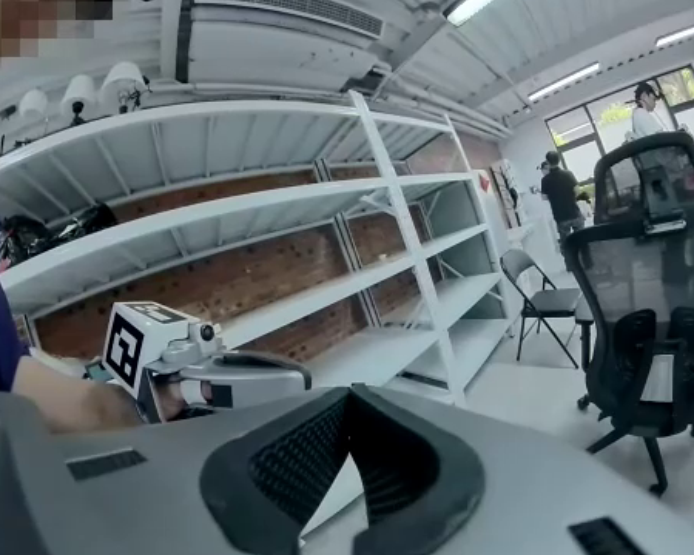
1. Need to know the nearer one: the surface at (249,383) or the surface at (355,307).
surface at (249,383)
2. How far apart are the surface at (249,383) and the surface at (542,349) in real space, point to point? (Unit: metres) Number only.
2.0
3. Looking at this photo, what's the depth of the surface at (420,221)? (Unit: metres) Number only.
2.1
